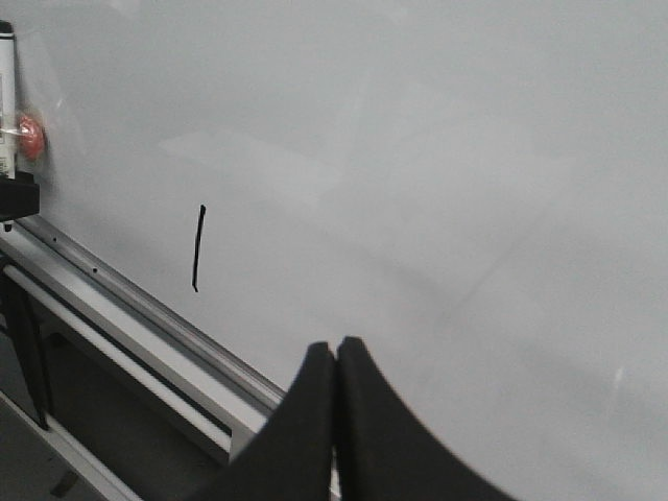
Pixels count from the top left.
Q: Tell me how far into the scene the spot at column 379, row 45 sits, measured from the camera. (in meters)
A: 0.190
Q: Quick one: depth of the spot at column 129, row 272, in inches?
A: 14.3
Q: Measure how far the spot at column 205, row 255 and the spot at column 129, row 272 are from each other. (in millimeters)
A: 89
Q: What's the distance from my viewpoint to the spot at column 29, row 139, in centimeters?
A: 33.7
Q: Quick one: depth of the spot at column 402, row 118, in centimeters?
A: 19.8
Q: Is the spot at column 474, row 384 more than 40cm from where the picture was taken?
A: no
